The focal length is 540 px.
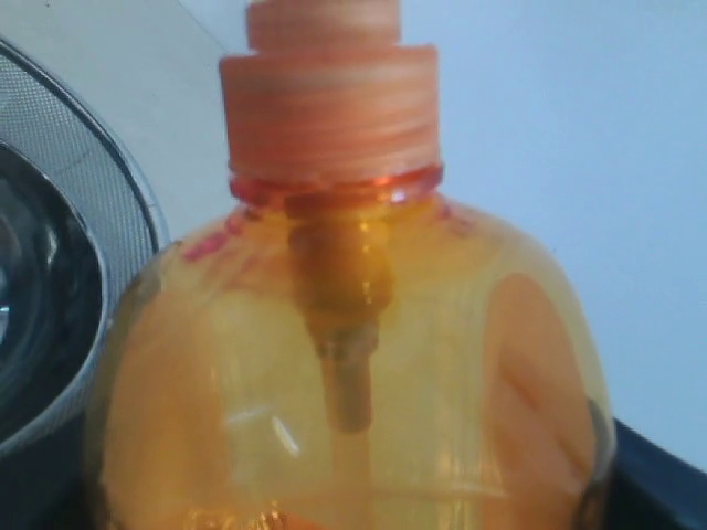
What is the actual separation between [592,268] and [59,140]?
453mm

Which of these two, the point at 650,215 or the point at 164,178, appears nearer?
the point at 164,178

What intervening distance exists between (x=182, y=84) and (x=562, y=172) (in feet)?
1.148

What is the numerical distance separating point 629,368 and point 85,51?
551 mm

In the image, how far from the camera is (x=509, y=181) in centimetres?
51.8

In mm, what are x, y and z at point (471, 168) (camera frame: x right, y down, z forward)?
(115, -70, 527)

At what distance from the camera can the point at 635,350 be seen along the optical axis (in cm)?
52.3

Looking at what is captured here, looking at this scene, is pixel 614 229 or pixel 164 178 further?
pixel 614 229

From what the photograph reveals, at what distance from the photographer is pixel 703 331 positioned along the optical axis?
49.6 centimetres

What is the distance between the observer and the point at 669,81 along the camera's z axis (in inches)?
17.57

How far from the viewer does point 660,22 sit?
1.431 ft

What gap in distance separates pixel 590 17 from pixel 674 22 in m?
0.062

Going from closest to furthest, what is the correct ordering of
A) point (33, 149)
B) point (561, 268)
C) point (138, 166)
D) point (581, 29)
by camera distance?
point (33, 149), point (138, 166), point (581, 29), point (561, 268)

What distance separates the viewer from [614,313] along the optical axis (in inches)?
20.44

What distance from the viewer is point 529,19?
1.546 ft

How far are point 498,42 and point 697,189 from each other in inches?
8.27

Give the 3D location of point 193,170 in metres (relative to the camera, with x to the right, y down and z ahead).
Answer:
(-0.116, -0.051, 0.399)

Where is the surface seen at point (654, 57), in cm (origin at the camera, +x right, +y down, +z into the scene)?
(24.5, -14.8, 44.5)

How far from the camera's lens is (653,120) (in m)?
0.460

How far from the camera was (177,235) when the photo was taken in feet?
1.115

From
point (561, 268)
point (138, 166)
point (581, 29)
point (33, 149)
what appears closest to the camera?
point (33, 149)

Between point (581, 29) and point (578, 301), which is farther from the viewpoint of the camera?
point (578, 301)

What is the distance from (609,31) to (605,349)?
0.292 m
